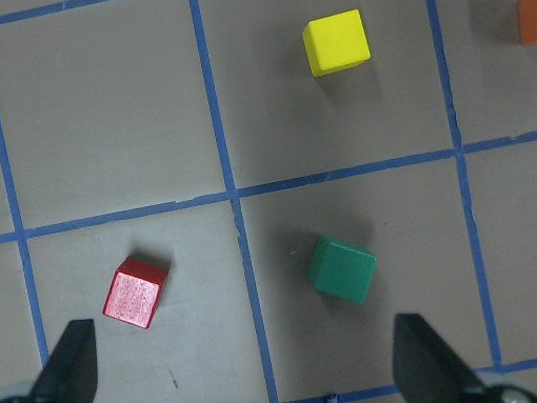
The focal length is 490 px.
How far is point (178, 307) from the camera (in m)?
0.540
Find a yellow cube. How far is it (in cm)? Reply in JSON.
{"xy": [334, 39], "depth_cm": 46.8}
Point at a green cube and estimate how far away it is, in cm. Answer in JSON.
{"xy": [343, 266], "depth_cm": 47.3}
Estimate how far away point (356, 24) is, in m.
0.465
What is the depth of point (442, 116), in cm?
51.1
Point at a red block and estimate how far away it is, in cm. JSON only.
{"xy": [135, 289], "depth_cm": 49.0}
